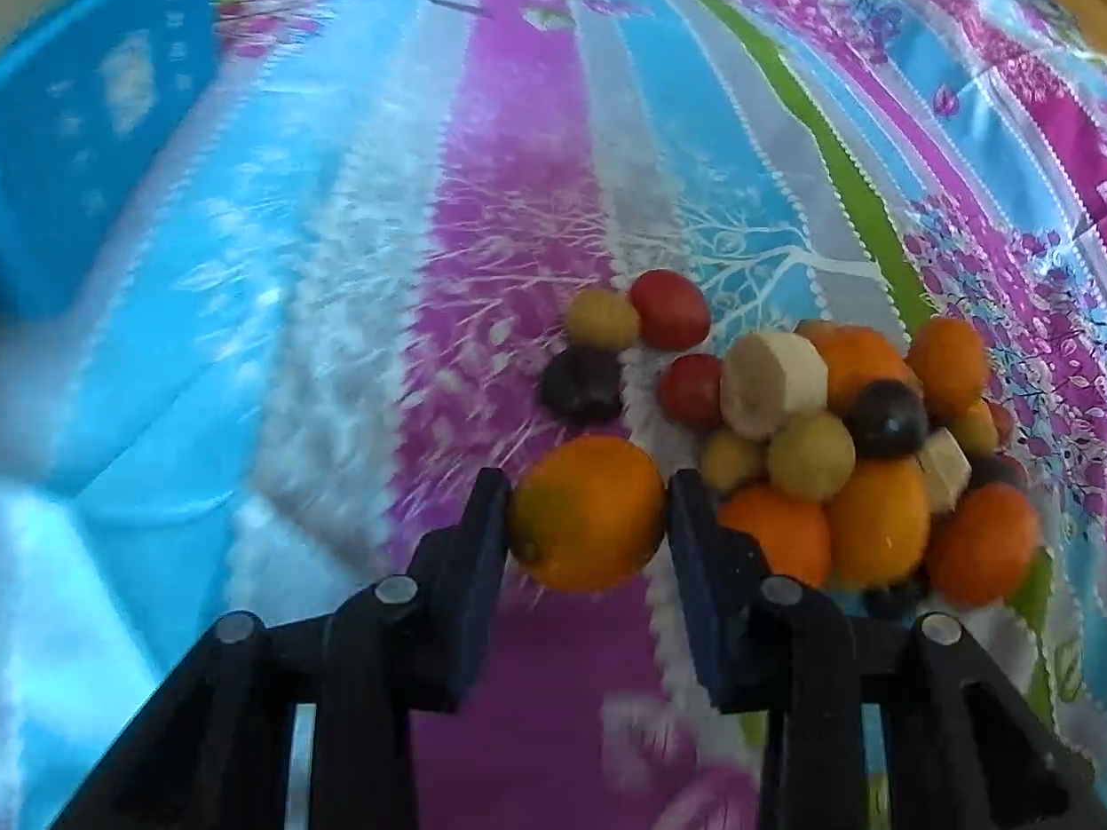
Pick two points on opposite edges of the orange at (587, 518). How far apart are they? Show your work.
True size ≈ 3.2 cm
Edge pixels: (587, 435), (587, 591)
Size in the image = 591 - 435 = 156 px
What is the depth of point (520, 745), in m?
0.10
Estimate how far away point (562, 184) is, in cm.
21.2
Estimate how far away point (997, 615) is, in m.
0.15
